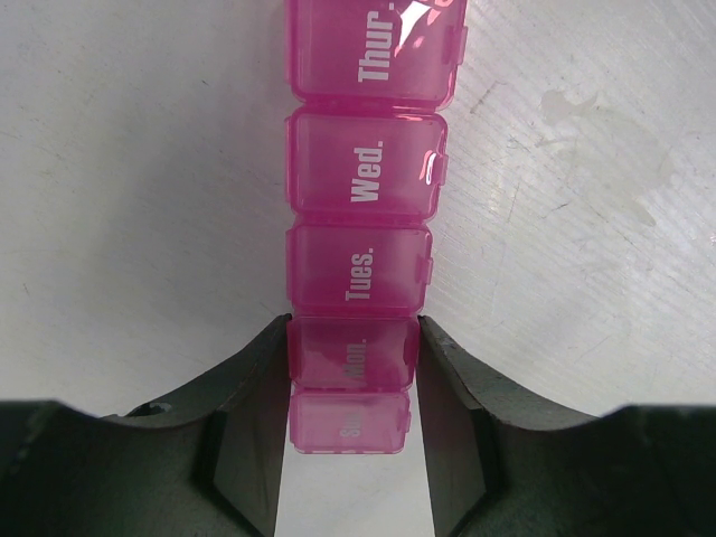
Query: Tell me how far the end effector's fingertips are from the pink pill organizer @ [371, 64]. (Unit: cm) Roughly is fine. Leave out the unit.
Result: 8
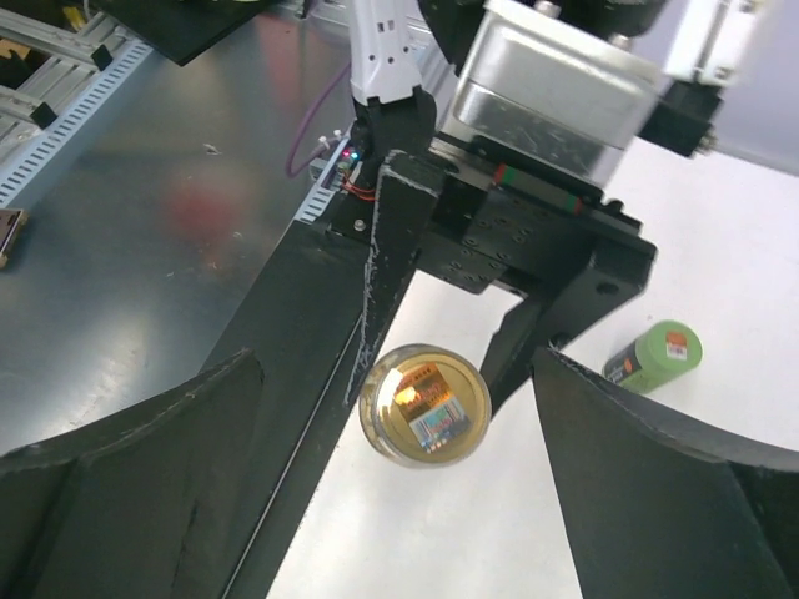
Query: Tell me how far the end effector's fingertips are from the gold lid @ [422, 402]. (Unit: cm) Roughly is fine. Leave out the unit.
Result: 2
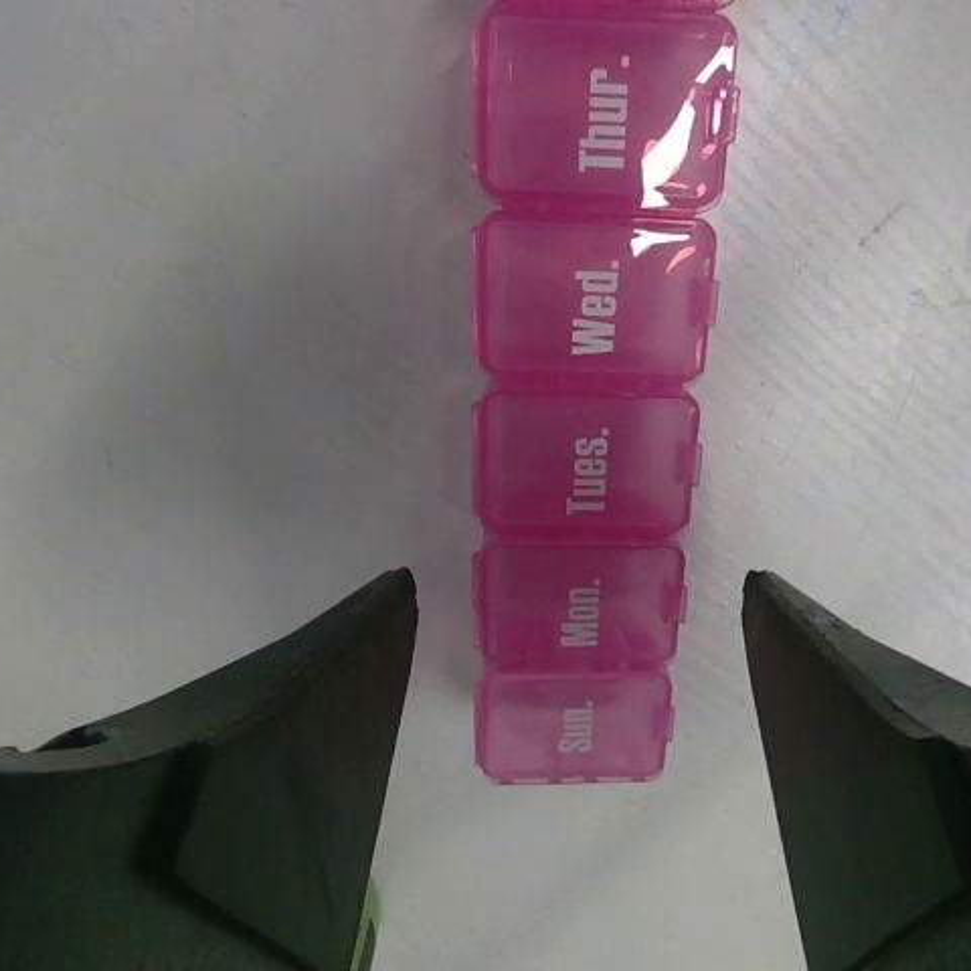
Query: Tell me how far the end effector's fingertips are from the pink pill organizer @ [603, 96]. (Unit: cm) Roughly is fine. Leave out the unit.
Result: 8
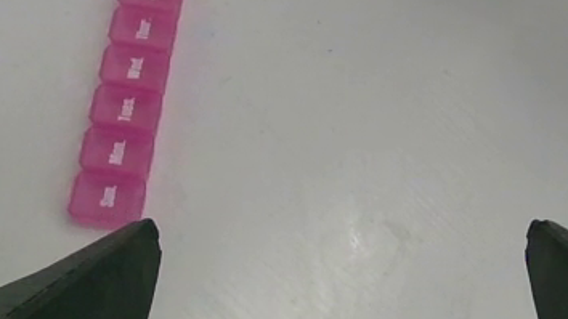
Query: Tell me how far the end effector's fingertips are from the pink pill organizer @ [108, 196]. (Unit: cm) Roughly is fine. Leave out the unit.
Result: 24
